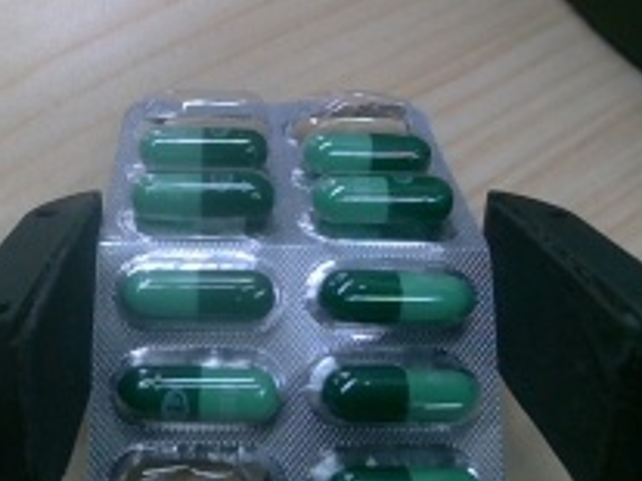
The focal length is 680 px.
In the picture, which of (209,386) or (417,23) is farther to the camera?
(417,23)

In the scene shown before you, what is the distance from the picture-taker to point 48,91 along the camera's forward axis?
130mm

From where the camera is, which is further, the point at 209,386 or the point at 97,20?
the point at 97,20

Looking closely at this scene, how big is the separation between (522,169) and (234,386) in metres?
0.084

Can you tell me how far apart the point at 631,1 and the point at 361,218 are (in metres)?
0.100

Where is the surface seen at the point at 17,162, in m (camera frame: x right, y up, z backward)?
(-0.058, 0.015, -0.121)

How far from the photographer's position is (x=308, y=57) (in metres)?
0.147

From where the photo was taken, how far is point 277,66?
0.144m

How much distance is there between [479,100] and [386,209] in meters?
0.064

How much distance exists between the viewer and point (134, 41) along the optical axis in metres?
0.140

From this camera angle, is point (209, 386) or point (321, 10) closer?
point (209, 386)

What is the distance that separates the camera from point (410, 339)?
0.090 meters

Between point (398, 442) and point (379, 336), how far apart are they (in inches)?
0.51

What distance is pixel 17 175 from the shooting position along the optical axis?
12.0 centimetres

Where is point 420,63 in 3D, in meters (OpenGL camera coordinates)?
(0.021, 0.039, -0.151)

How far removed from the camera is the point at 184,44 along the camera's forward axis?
0.142m

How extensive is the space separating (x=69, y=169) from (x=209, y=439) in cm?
6.5

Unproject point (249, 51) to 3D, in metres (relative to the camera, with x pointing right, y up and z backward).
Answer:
(-0.016, 0.041, -0.144)

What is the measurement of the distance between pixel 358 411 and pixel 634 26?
4.70 inches

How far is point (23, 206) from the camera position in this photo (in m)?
0.118

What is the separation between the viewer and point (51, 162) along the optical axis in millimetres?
123
